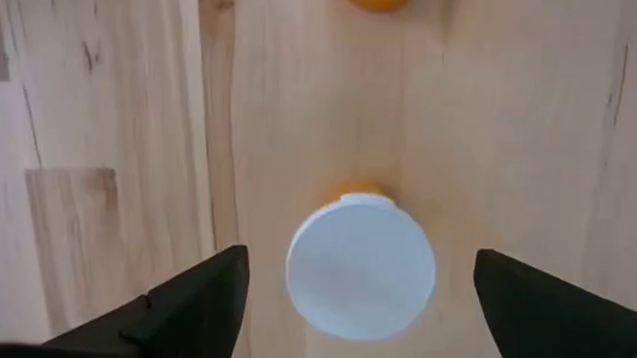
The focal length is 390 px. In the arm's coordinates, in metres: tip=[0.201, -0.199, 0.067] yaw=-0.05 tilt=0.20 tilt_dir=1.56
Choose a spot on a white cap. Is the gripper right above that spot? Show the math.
White cap: at (360, 257)
Going straight down, the gripper lands at: (366, 259)
Error right in the image ~ -0.001 m
Error up in the image ~ 0.000 m
Image right, in the arm's axes = (cos(yaw), sin(yaw)) = (cos(-0.05), sin(-0.05)) = (0.999, -0.050)
Image up, in the arm's axes = (-sin(yaw), cos(yaw)) = (0.050, 0.999)
Move = error right * image right + error up * image up = -0.001 * (0.999, -0.050) + 0.000 * (0.050, 0.999) = (-0.001, 0.000) m
Goal = tip + move = (0.201, -0.199) + (-0.001, 0.000) = (0.200, -0.199) m
Distance to move = sqrt((-0.001)**2 + 0.000**2) = 0.001 m
Lined up (within 0.02 m)? 0.001 < 0.02, so yes
